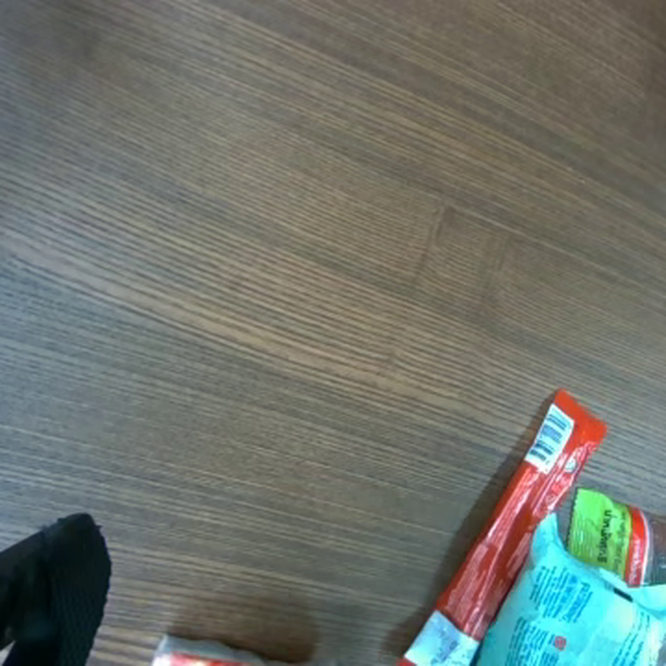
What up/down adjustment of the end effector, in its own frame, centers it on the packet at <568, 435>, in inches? Go 4.3 inches down.
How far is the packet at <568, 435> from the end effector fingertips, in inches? Around 9.0 inches, I'd say.
